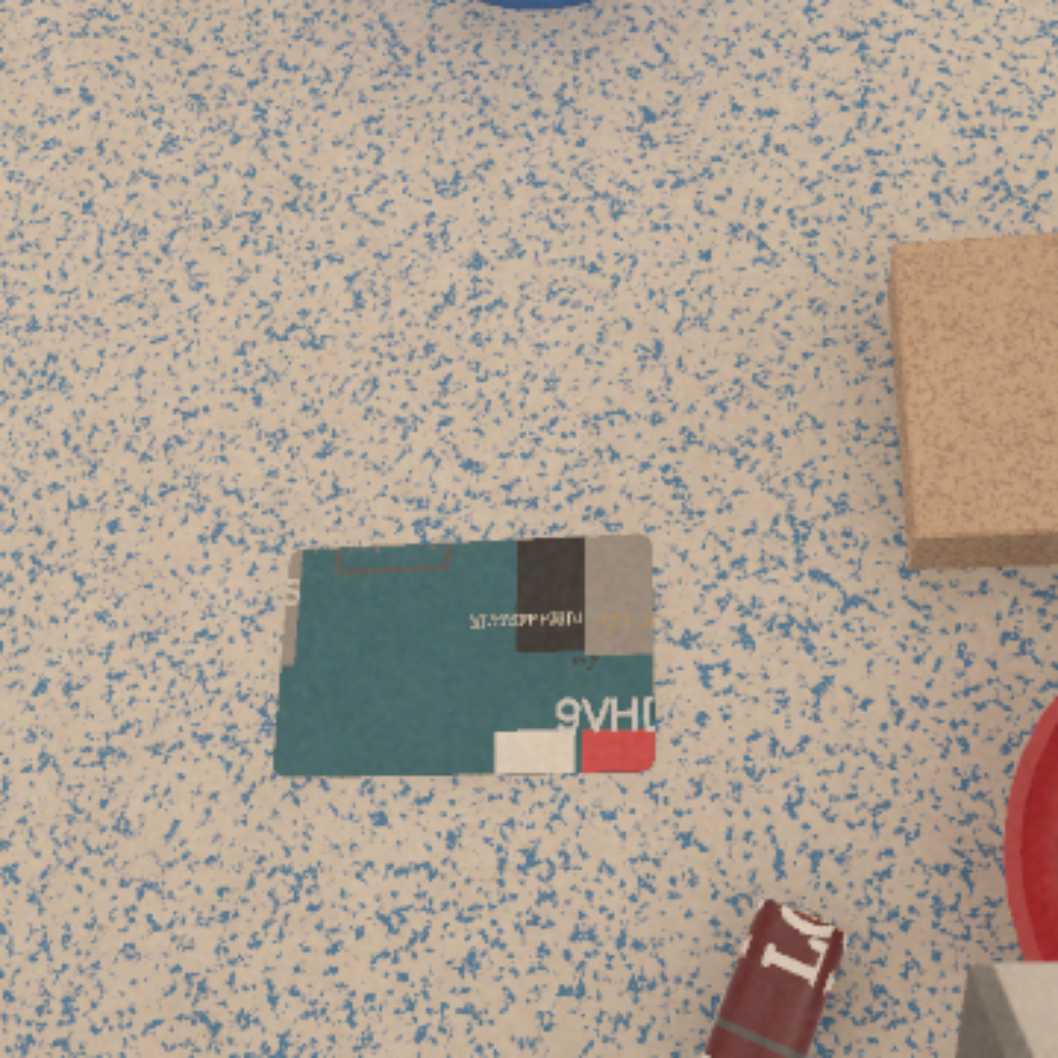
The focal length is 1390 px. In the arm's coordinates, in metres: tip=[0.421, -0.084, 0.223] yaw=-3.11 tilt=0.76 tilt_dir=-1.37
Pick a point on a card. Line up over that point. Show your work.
Card: pixel (468, 659)
Where the gripper would land, going straight down: (610, 1046)
Error right in the picture: about -0.030 m
Error up in the picture: about 0.082 m
Picture right, in the arm's axes = (cos(yaw), sin(yaw)) = (cos(-3.11), sin(-3.11)) = (-1.000, -0.032)
Picture up, in the arm's axes = (-sin(yaw), cos(yaw)) = (0.032, -1.000)
Move = error right * picture right + error up * picture up = -0.030 * (-1.000, -0.032) + 0.082 * (0.032, -1.000) = (0.033, -0.081) m
New position = tip + move = (0.421, -0.084) + (0.033, -0.081) = (0.454, -0.165) m
Length of the move = sqrt(0.033^2 + (-0.081)^2) = 0.087 m
Lined up before moving (within 0.02 m)? 0.087 >= 0.02, so no
